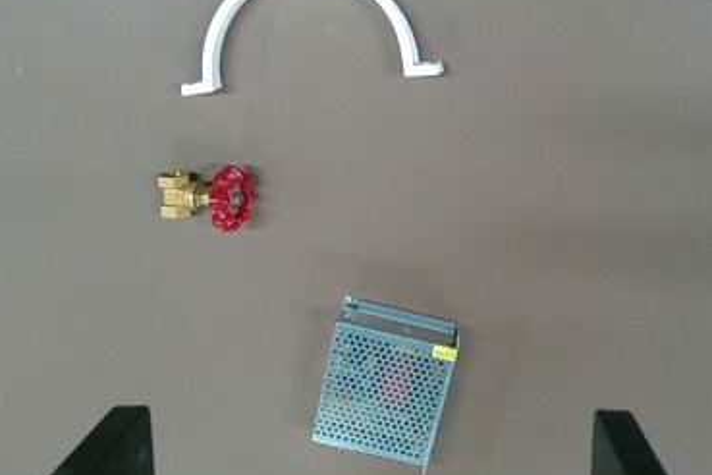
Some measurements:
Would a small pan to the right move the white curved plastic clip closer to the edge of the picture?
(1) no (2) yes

2

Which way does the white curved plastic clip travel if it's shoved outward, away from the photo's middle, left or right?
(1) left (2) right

1

